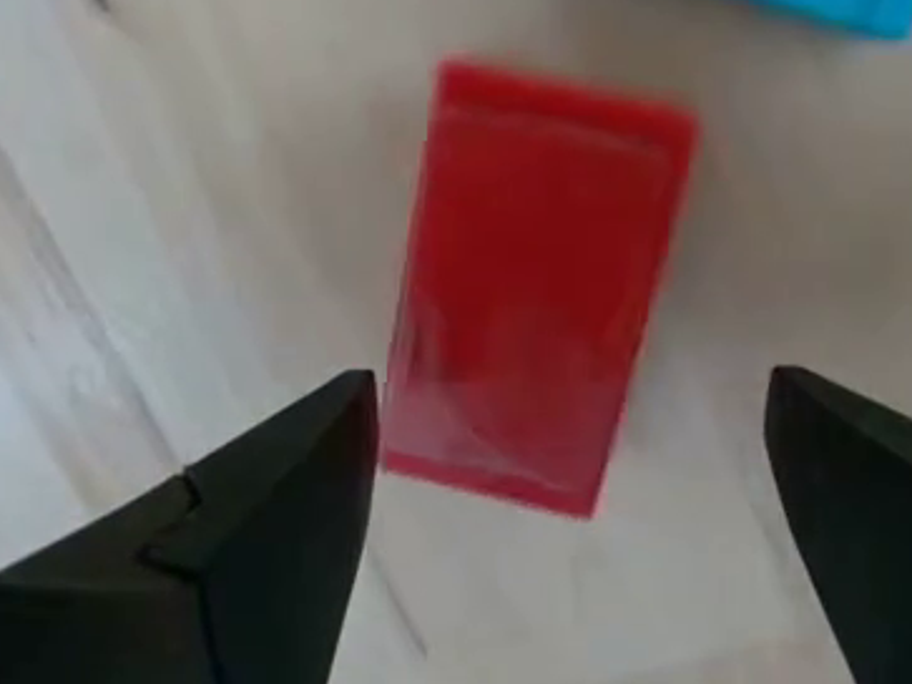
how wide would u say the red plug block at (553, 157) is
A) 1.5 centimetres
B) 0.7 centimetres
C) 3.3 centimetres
C
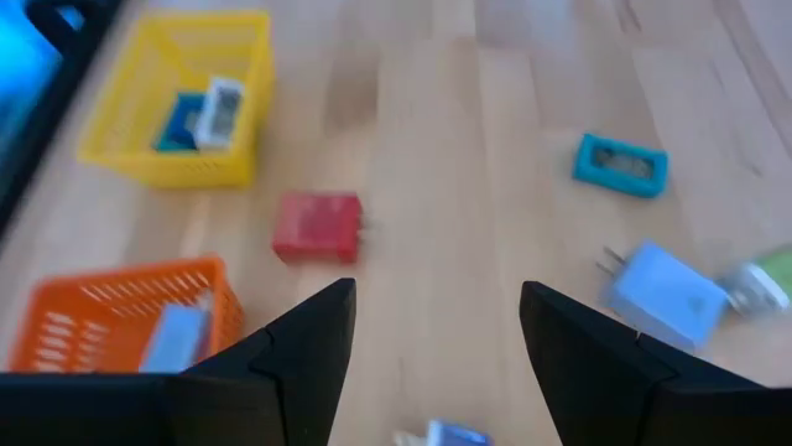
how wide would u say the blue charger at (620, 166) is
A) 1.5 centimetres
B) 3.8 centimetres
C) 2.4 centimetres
B
